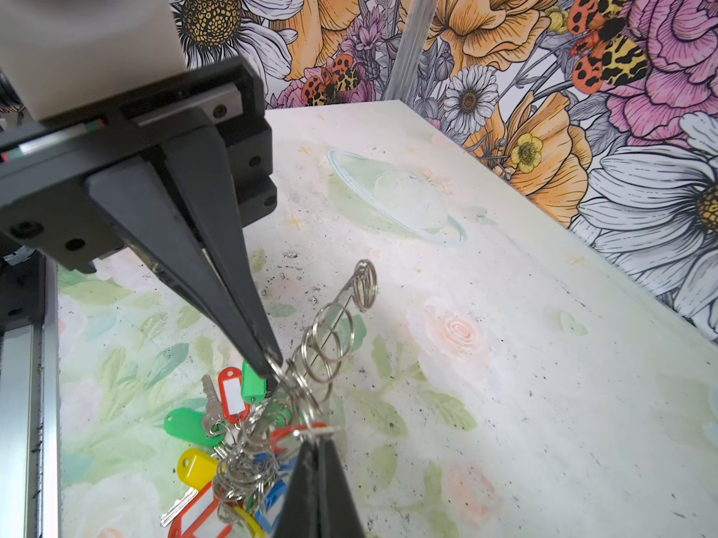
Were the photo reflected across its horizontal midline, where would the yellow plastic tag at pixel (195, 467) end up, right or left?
left
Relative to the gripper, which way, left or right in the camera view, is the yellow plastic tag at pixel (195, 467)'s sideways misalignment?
left
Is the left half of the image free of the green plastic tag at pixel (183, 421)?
no
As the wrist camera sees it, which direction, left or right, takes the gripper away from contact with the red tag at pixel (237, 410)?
right
